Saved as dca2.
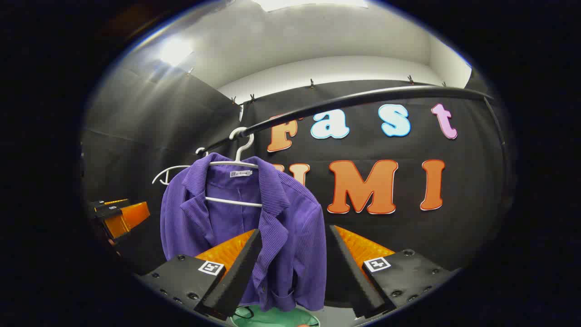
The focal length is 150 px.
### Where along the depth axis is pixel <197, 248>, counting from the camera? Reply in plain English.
From the look of it, pixel <197, 248> is 263 millimeters from the camera.

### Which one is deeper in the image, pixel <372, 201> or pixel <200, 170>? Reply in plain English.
Between pixel <200, 170> and pixel <372, 201>, the greater distance from the camera belongs to pixel <372, 201>.

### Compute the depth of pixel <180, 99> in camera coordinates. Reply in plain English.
The range from the camera to pixel <180, 99> is 684 millimeters.

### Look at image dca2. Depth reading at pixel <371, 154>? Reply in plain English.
The distance between the lens and pixel <371, 154> is 711 millimeters.

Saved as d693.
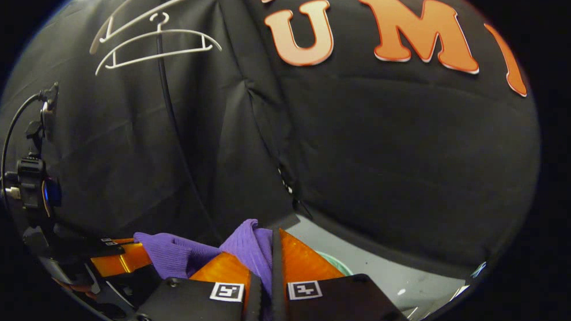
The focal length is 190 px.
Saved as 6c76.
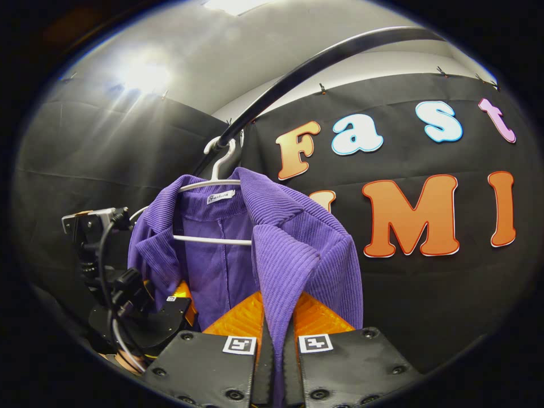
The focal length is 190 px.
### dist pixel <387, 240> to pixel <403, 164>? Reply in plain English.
Measured point to point, pixel <387, 240> and pixel <403, 164> are 333 millimeters apart.

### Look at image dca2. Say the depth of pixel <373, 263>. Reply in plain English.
Relative to the camera, pixel <373, 263> sits at a depth of 62 millimeters.

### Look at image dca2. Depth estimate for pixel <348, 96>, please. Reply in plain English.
Pixel <348, 96> is at a depth of 175 millimeters.

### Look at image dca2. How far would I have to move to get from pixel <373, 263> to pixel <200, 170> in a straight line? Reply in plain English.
The direct distance between pixel <373, 263> and pixel <200, 170> works out to 351 millimeters.

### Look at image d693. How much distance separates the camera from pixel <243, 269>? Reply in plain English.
From the look of it, pixel <243, 269> is 81 millimeters from the camera.

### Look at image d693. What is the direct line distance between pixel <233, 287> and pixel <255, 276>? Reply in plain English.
A straight line from pixel <233, 287> to pixel <255, 276> would be 16 millimeters long.

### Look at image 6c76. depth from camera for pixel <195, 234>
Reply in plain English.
Pixel <195, 234> sits 295 millimeters from the camera.

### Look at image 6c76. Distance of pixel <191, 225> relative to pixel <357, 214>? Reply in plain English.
The estimated distance from pixel <191, 225> to pixel <357, 214> is 599 millimeters.

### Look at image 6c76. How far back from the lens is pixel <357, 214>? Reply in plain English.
The depth at pixel <357, 214> is 661 millimeters.

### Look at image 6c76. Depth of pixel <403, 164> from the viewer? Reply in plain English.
Pixel <403, 164> has a depth from the camera of 555 millimeters.

